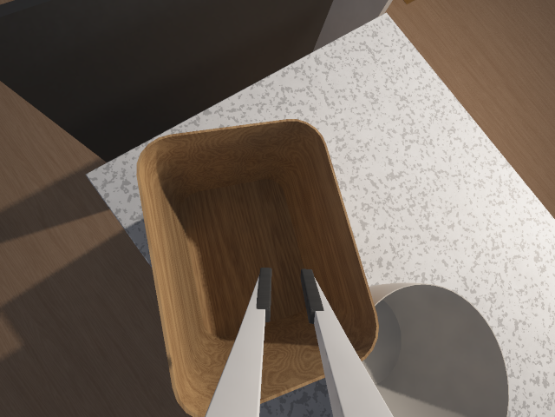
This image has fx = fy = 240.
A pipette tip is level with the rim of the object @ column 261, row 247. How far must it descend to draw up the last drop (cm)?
24.0 cm
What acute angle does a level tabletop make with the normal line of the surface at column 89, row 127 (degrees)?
0 degrees
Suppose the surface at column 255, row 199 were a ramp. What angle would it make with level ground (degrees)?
0 degrees
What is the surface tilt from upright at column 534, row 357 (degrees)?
90 degrees
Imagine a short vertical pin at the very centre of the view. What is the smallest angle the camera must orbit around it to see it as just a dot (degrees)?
16 degrees
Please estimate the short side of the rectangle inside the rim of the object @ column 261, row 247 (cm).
22.1 cm
